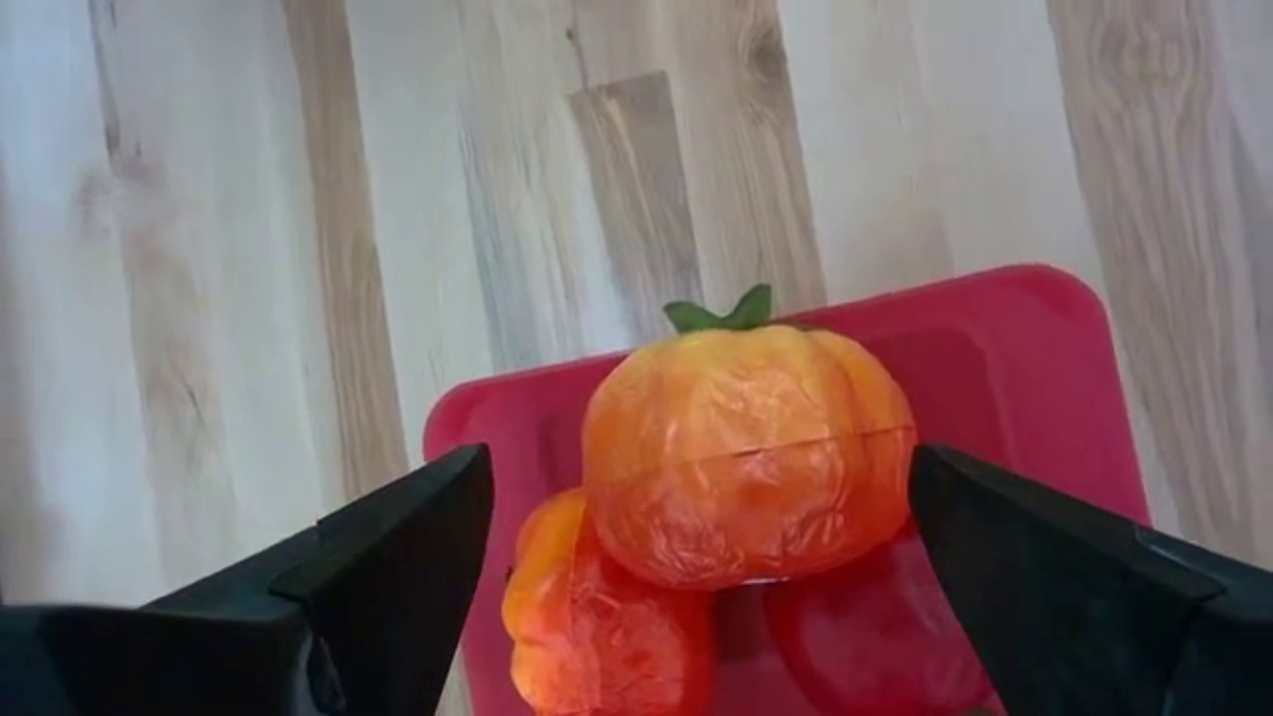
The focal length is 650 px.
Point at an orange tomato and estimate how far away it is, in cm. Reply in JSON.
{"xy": [611, 635], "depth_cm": 16.9}
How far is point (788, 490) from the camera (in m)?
0.13
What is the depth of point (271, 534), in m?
0.28
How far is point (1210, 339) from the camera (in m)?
0.21
